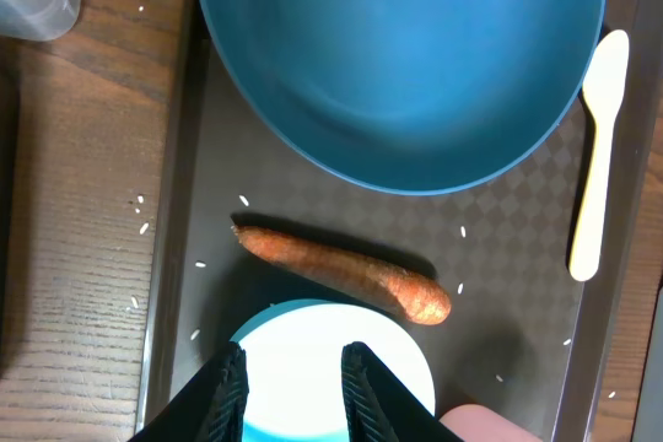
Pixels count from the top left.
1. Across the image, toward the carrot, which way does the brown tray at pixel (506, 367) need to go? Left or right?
left
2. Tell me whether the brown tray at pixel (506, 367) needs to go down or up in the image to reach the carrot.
up
